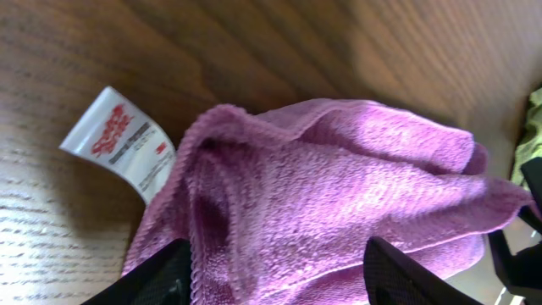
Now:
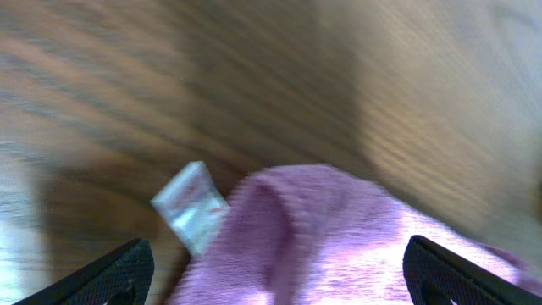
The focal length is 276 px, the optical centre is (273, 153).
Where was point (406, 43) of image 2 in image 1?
out of view
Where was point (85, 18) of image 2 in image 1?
out of view
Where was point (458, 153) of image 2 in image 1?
[462, 23]
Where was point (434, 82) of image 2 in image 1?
out of view
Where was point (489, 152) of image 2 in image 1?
[492, 36]
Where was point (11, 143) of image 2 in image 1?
out of view
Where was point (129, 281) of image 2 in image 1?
on the gripper
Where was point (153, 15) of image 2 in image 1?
out of view
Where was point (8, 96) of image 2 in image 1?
out of view
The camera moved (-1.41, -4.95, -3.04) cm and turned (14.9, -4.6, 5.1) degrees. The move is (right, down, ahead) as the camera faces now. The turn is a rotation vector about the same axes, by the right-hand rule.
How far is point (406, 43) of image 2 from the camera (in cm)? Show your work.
In image 1: out of view, so can't triangulate
Depth: about 17.7 cm
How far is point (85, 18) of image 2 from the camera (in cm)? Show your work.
In image 1: out of view, so can't triangulate
Depth: about 9.2 cm
